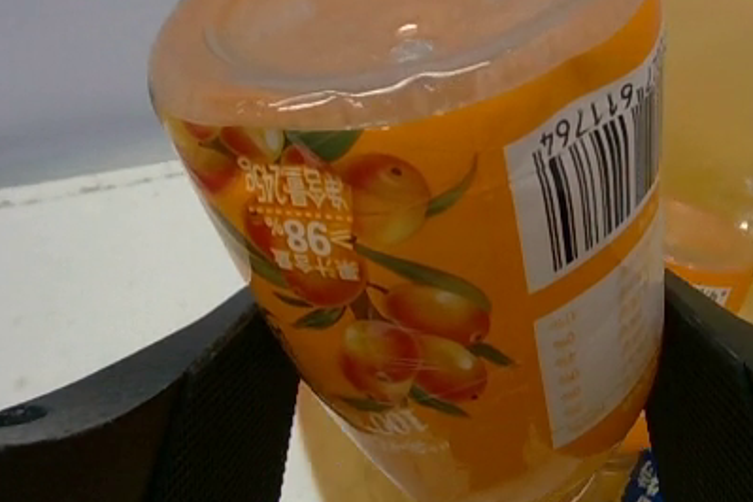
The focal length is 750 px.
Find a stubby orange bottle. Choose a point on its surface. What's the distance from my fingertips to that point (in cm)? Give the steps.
Where the fingertips would meet: at (470, 261), depth: about 14.9 cm
Stubby orange bottle: at (427, 178), depth: about 7.8 cm
Forward = object depth - fingertip depth = 7.8 - 14.9 = -7.1 cm
Right of the fingertips: about -0.4 cm
Down from the fingertips: about -1.7 cm
Distance = sqrt(forward^2 + right^2 + down^2) = sqrt((-7.1)^2 + (-0.4)^2 + (-1.7)^2) = 7.3 cm
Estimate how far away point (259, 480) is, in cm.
10.8
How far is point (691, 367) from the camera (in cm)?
10.7
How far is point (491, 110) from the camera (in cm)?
7.6
